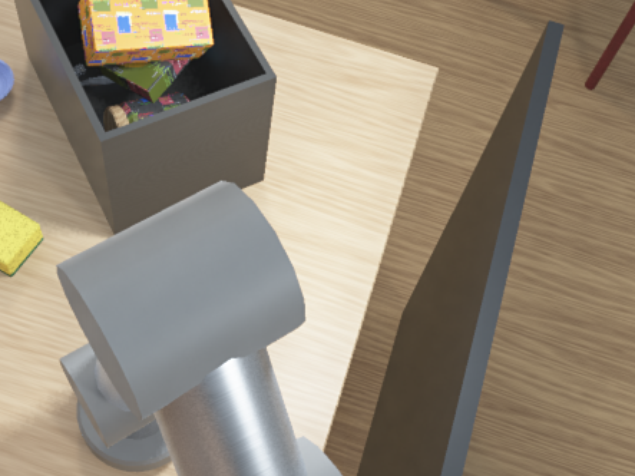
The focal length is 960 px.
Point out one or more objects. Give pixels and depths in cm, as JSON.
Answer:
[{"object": "box", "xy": [145, 23], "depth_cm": 100.9}]

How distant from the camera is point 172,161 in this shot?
3.485 feet

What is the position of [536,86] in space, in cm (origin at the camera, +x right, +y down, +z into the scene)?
(26.4, -18.2, 115.7)

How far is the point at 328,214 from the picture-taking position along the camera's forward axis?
1.203 m

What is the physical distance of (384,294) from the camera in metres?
2.077

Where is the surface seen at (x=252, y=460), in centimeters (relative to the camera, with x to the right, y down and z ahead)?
(-3.7, 12.8, 55.2)

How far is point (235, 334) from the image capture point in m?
0.519

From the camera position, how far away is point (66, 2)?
119.7 centimetres

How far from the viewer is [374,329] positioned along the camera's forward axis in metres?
2.038

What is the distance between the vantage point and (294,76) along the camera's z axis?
1293 mm

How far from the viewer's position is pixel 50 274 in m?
1.124
